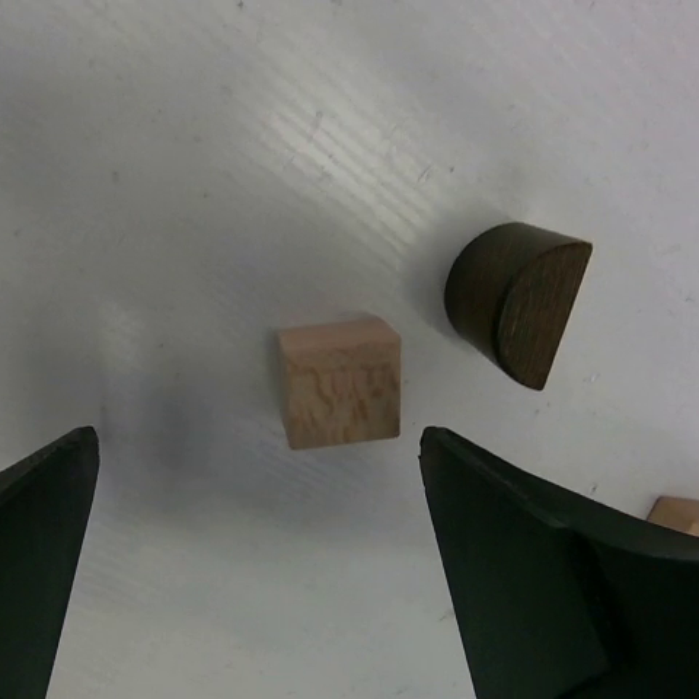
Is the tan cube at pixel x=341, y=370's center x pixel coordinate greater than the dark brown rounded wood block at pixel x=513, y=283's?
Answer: No.
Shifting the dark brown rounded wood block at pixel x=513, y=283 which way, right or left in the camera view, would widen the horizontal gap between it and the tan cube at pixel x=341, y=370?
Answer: Right.
